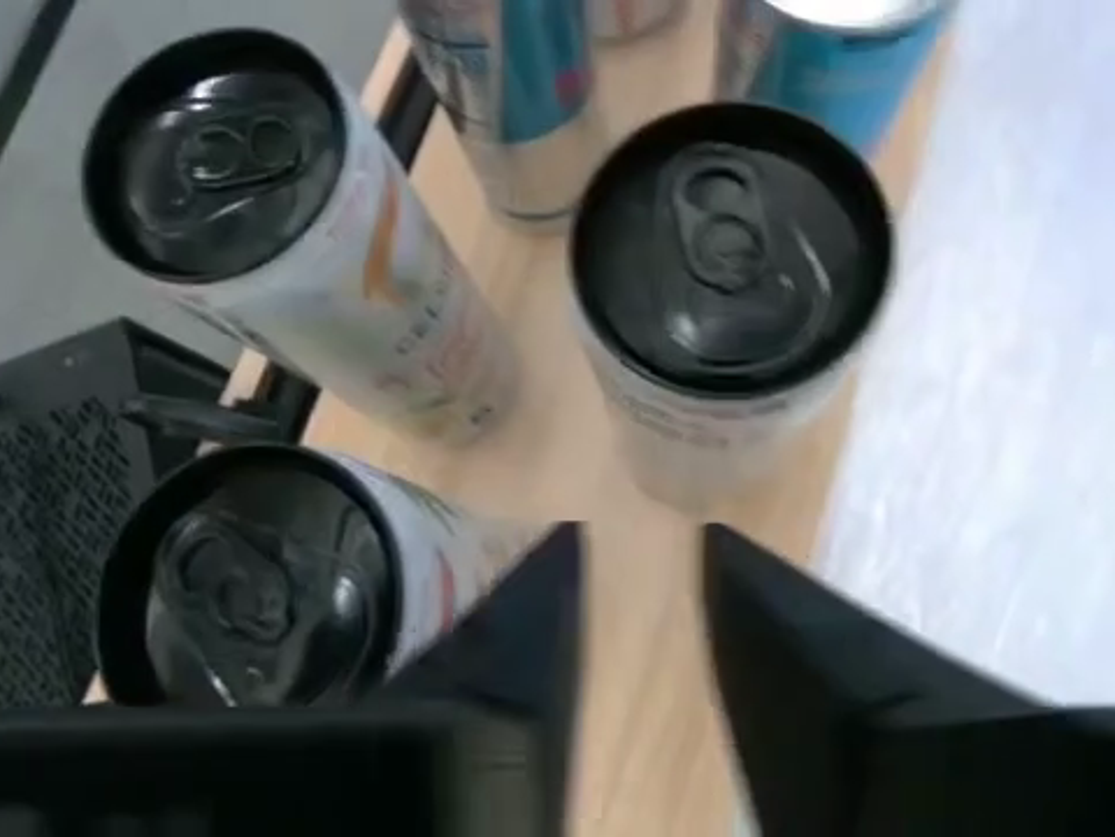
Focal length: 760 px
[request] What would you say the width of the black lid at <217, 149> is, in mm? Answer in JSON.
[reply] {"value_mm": 54}
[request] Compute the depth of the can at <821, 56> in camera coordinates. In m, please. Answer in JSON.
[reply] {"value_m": 0.169}
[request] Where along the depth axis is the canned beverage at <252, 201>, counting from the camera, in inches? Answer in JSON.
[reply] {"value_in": 5.7}
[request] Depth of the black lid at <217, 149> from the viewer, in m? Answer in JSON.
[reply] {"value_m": 0.146}
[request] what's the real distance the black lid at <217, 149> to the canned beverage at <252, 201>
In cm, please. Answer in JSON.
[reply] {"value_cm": 1.3}
